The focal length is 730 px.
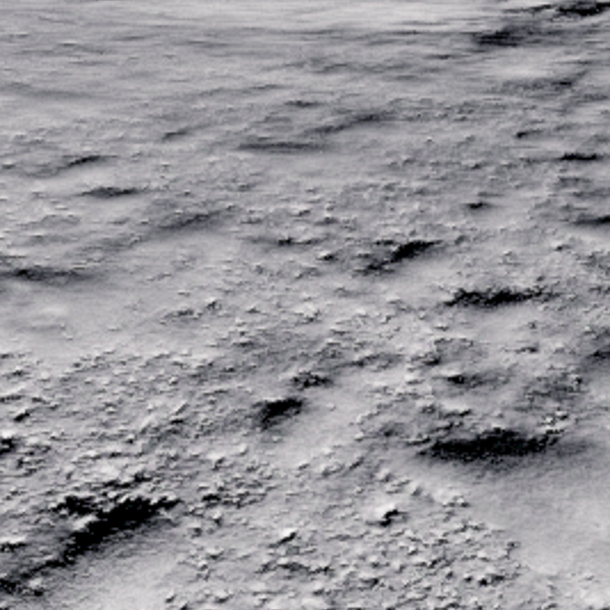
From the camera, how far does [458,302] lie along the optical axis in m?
6.26

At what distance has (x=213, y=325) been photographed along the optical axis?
573 cm

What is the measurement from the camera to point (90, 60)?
12801 millimetres

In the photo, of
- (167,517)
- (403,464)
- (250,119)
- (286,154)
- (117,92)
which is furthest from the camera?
(117,92)

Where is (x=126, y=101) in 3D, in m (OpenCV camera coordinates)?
(-2.64, -3.00, 10.85)

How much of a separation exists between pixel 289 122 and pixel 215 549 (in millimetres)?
7578

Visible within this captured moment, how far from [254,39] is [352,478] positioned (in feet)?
39.9

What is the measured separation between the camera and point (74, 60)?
12762 mm

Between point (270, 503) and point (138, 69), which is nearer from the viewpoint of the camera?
point (270, 503)

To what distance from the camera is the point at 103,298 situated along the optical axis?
19.7 feet

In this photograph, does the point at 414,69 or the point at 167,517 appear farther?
the point at 414,69

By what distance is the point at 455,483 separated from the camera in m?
4.32

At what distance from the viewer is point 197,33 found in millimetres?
15004

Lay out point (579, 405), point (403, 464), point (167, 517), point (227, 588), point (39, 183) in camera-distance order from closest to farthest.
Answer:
1. point (227, 588)
2. point (167, 517)
3. point (403, 464)
4. point (579, 405)
5. point (39, 183)

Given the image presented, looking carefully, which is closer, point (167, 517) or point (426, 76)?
point (167, 517)

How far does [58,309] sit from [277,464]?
248 centimetres

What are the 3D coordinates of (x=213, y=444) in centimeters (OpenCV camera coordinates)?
(-56, 86, 449)

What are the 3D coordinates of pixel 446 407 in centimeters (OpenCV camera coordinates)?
(96, 70, 497)

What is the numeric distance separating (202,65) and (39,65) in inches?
107

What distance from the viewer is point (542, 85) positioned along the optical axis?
12.4 meters

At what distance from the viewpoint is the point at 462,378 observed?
5292mm

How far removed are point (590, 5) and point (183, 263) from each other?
1565 cm

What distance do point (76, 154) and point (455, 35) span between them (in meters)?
9.76
